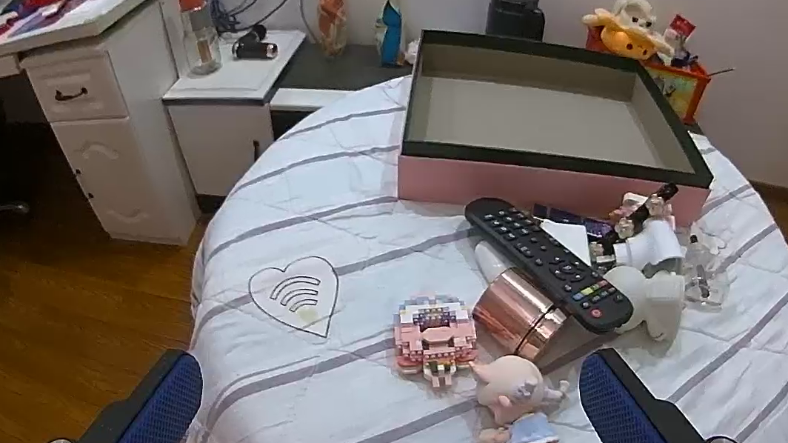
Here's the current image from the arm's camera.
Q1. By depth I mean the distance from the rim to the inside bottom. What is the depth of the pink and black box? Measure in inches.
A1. 2.1

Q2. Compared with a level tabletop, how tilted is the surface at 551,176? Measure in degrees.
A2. 84

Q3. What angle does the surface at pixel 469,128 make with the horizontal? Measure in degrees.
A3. 1

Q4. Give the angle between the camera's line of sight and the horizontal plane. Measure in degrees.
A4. 46

